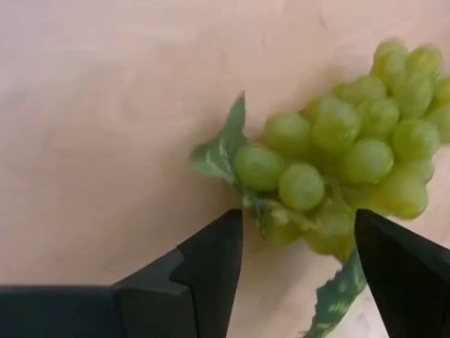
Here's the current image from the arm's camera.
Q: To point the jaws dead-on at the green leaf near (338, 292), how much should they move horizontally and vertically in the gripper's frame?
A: 1.5 cm to the right, 2.2 cm down
